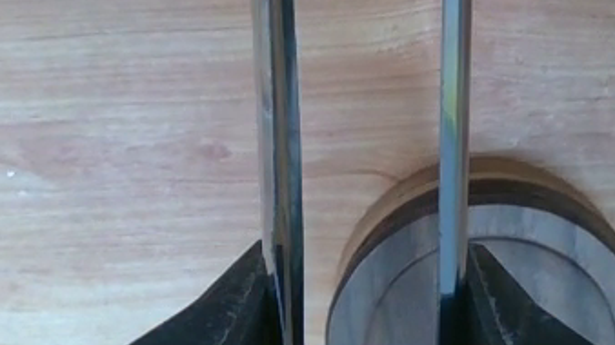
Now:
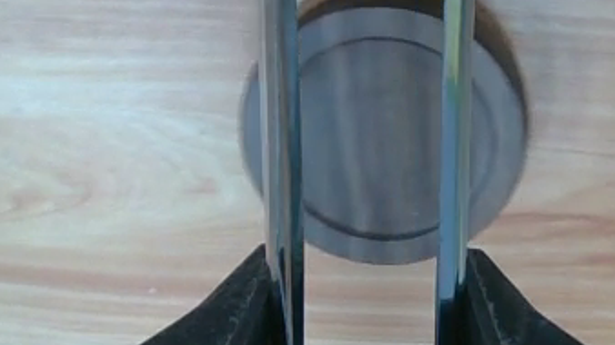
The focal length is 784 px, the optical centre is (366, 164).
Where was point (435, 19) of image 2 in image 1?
[542, 212]
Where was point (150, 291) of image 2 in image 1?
out of view
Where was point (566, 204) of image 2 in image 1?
out of view
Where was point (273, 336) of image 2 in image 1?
on the gripper
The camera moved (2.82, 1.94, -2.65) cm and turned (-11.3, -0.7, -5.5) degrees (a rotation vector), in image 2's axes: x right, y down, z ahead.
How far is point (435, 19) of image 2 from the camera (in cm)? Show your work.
Match in image 1: (542, 212)
Lens distortion: small
Without the rotation = (542, 212) rotated by (11.3, 0.7, 5.5) degrees = (555, 74)
Parallax in x = 555 - 435 = 120 px
Pixels from centre = 555 - 366 = 189 px
Depth = (focal length · move right - pixels from centre · move ahead) / parallax = (784 · 2.82 - 189 · (-2.65)) / 120 = (2210.88 - (-500.85)) / 120 = 2711.73 / 120 = 22.6 cm
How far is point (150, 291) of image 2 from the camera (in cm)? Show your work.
Match in image 1: out of view, so can't triangulate
Depth ≈ 31.7 cm
